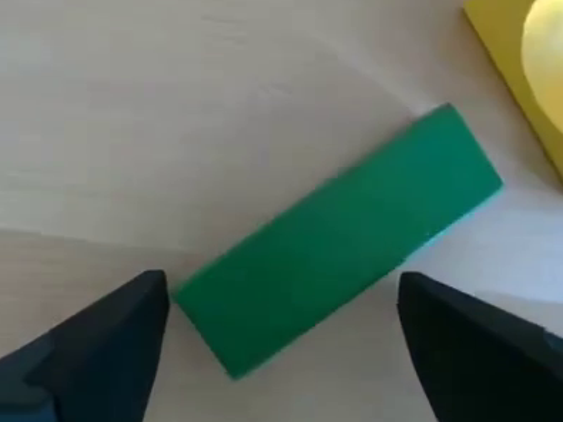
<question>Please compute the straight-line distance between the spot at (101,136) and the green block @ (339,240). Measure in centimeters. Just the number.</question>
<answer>6</answer>
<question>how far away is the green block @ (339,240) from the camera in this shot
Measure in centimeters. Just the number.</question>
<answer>11</answer>
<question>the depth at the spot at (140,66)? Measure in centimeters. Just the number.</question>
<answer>11</answer>
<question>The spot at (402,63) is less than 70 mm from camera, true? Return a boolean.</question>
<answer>false</answer>
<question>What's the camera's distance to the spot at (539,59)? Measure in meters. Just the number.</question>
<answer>0.11</answer>
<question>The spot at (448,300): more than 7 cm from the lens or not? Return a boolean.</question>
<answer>true</answer>
